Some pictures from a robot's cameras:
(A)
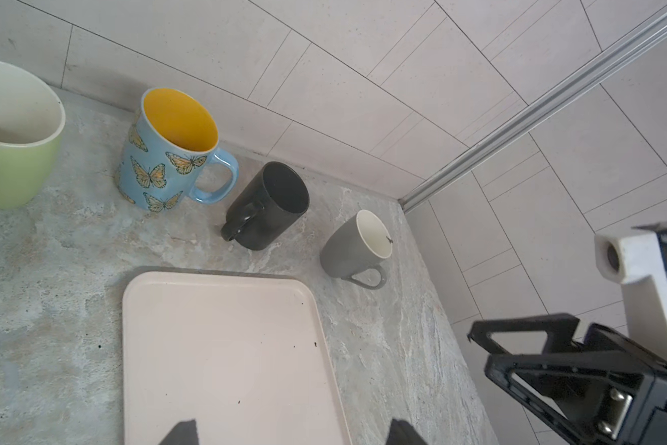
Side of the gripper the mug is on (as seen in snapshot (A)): left
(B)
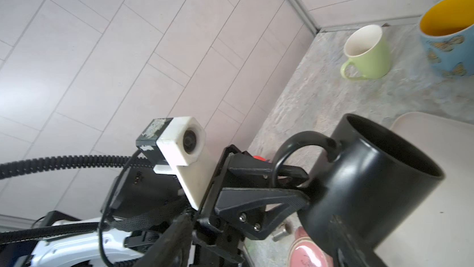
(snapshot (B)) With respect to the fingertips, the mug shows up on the right side of the frame.
